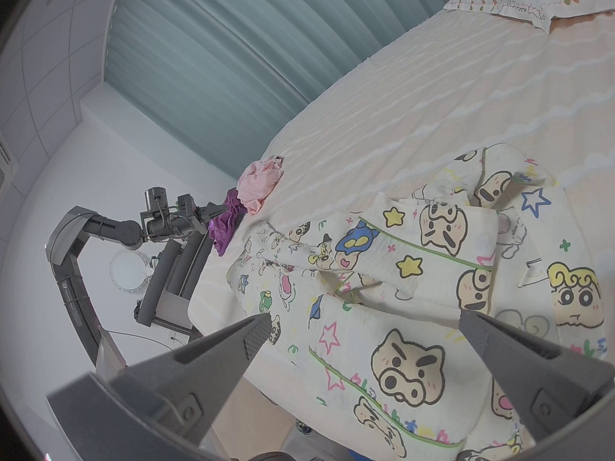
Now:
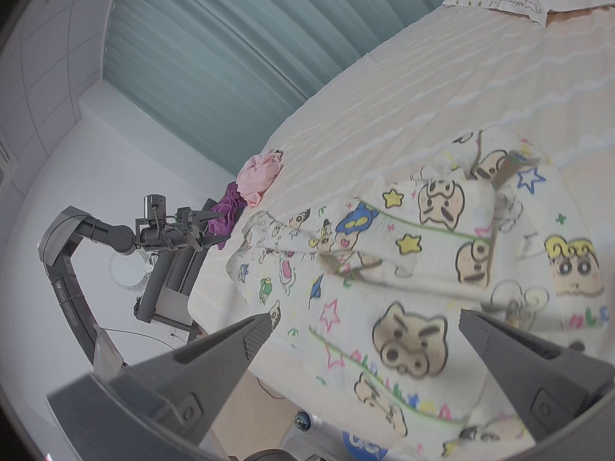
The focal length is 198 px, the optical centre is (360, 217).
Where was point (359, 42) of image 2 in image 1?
[360, 46]
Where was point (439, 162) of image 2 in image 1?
[441, 180]
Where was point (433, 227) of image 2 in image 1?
[435, 250]
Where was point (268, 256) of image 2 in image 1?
[267, 268]
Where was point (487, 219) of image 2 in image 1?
[490, 247]
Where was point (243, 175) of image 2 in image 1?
[244, 181]
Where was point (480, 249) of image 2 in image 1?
[481, 278]
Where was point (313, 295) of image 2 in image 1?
[312, 316]
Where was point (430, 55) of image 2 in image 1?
[432, 62]
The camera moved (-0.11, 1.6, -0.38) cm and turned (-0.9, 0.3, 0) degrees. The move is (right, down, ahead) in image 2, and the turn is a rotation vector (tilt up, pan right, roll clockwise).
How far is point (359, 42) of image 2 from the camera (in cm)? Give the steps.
Match in image 1: (360, 46)
Lens distortion: too large to triangulate
Estimated depth ~ 112.9 cm
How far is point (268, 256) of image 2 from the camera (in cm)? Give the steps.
Match in image 1: (267, 268)
Lens distortion: too large to triangulate
Estimated depth ~ 32.6 cm
